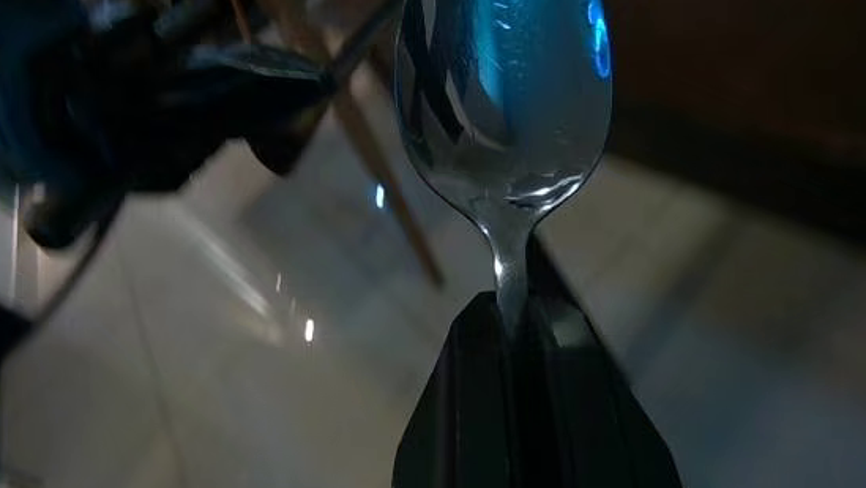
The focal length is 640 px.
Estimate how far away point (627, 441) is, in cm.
7.1
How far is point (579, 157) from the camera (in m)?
0.118
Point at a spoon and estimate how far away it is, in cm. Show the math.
Location: (503, 48)
Opposite edges: (396, 103), (609, 103)
Span in the image = 609 - 396 = 213 px
True span ≈ 4.1 cm
Depth = focal length × true span / span in the image = 640 × 4.1 / 213 = 12.3 cm
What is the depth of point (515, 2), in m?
0.115
